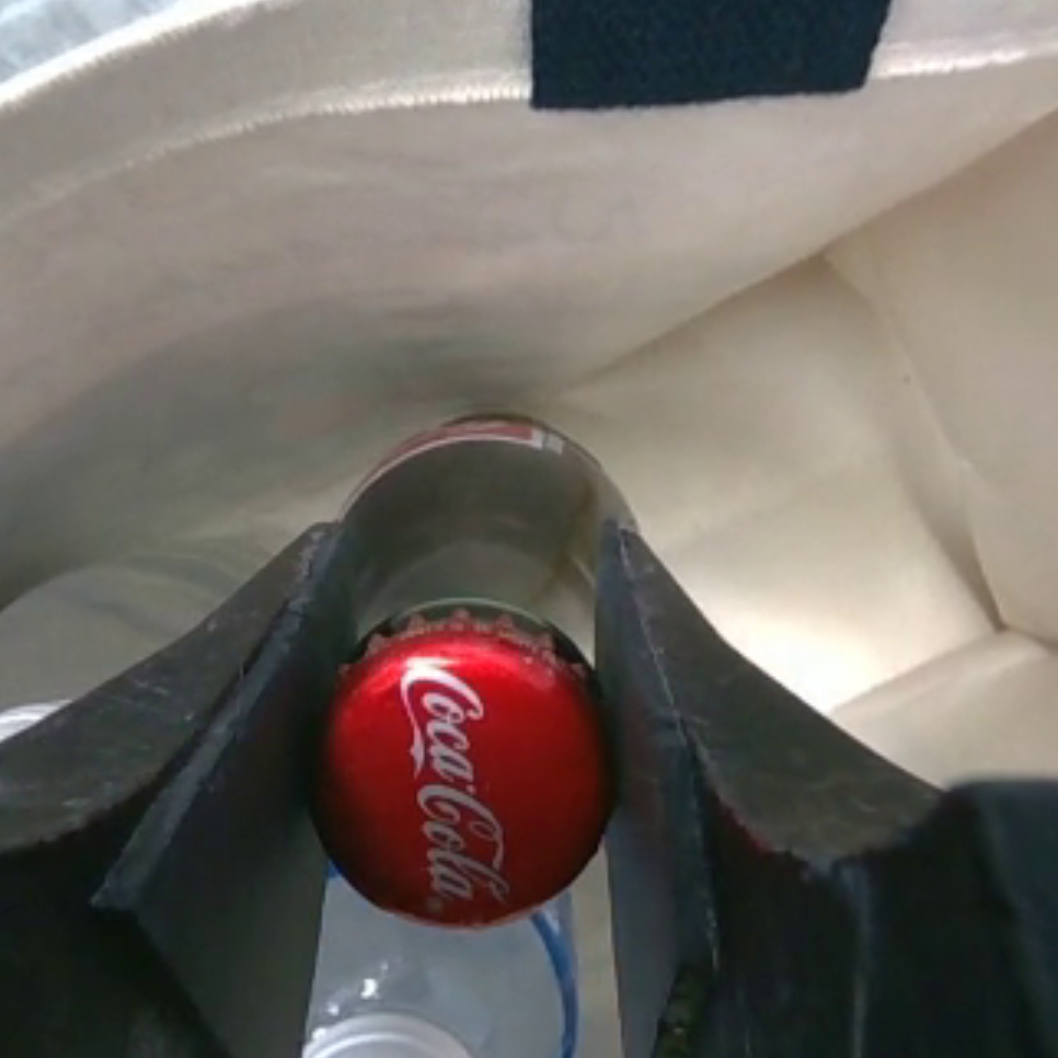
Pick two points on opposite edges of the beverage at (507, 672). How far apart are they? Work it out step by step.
Real size ~ 1.9 cm
Edge pixels: (350, 664), (593, 677)
Size in the image = sqrt((593 - 350)**2 + (677 - 664)**2) = 243 px
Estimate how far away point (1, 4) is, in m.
0.381
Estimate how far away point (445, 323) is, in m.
0.248
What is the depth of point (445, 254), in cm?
20.4
